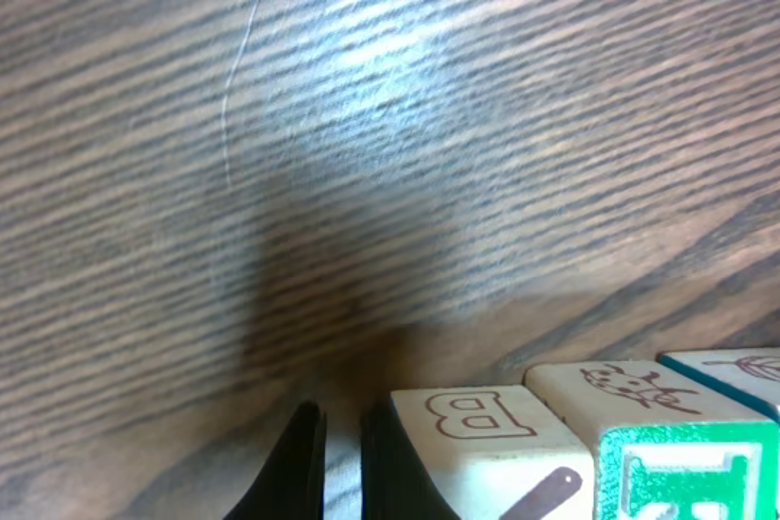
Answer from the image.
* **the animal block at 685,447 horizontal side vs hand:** right
